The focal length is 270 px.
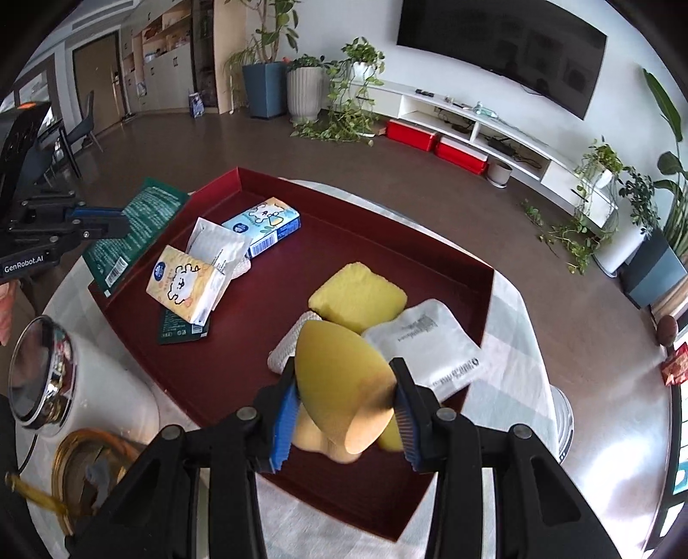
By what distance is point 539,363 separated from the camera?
0.716 feet

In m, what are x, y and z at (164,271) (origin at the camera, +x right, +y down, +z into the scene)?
(-0.161, -0.023, 0.196)

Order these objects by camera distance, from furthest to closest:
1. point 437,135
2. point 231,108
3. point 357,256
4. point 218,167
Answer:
point 231,108
point 437,135
point 218,167
point 357,256

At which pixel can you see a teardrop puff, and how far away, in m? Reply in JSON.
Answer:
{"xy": [339, 379], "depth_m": 0.088}

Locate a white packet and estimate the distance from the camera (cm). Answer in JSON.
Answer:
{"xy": [216, 245], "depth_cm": 22.4}

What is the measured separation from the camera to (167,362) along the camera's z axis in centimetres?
18.8

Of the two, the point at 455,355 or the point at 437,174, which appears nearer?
the point at 455,355

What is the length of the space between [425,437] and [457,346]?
12.1 centimetres

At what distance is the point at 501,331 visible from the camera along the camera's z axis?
0.239m

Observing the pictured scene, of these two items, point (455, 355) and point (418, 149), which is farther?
point (418, 149)

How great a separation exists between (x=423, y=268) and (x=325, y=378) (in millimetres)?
212

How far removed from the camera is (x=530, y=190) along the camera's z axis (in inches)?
57.25

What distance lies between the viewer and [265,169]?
1.289 m

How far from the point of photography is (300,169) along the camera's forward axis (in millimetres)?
1291

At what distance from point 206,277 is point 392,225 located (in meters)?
0.186

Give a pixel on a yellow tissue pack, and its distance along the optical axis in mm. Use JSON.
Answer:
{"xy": [183, 283], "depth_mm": 192}

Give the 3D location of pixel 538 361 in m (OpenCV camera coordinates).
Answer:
(0.207, 0.068, 0.220)

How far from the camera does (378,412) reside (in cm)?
9.2

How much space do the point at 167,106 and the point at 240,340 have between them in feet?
13.226

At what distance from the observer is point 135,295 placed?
22.2 centimetres
